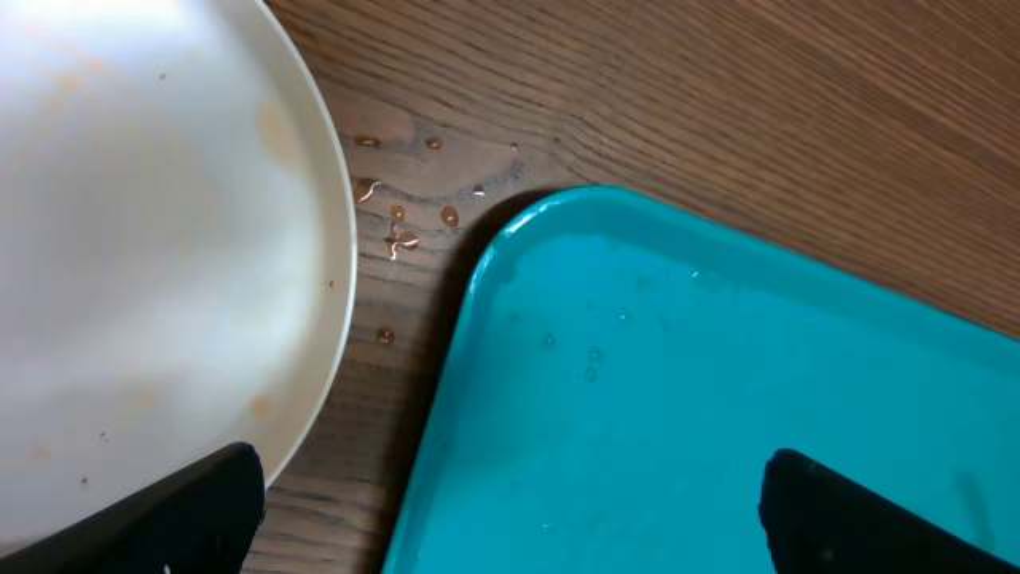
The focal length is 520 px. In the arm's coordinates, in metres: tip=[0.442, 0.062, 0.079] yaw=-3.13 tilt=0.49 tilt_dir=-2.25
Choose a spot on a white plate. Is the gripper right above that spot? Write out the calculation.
White plate: at (144, 239)
Going straight down, the gripper lands at: (426, 366)
Offset right in the picture: about -0.080 m
Offset up in the picture: about 0.042 m
Picture right, in the arm's axes = (cos(yaw), sin(yaw)) = (cos(-3.13), sin(-3.13)) = (-1.000, -0.012)
Picture up, in the arm's axes = (-sin(yaw), cos(yaw)) = (0.012, -1.000)
Move = offset right * picture right + offset up * picture up = -0.080 * (-1.000, -0.012) + 0.042 * (0.012, -1.000) = (0.081, -0.041) m
Target = tip + move = (0.442, 0.062) + (0.081, -0.041) = (0.523, 0.021) m
Length of the move = sqrt(0.081^2 + (-0.041)^2) = 0.091 m
Lined up (within 0.02 m)? 0.091 >= 0.02, so no
